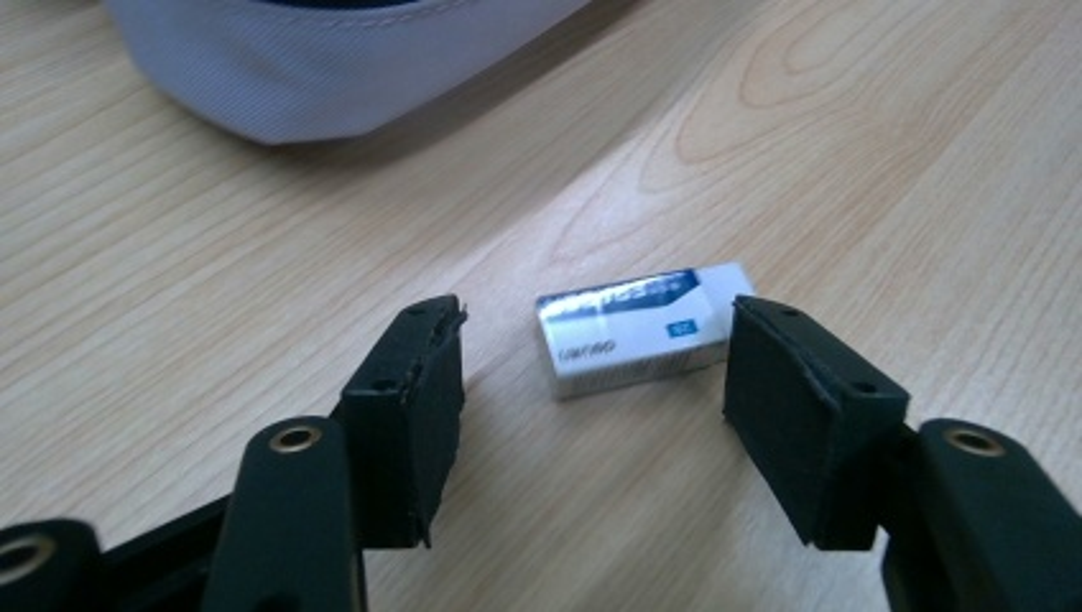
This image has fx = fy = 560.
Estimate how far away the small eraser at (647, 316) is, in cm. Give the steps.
Actual size: about 2.0 cm
Edges: (640, 279), (659, 377)
Apparent size = sqrt((659 - 640)^2 + (377 - 279)^2) = 100 px
Distance from the camera = focal length * actual size / apparent size = 560 * 2.0 / 100 = 11.2 cm
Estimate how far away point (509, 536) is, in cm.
9.7
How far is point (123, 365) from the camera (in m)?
0.113
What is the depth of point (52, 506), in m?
0.099
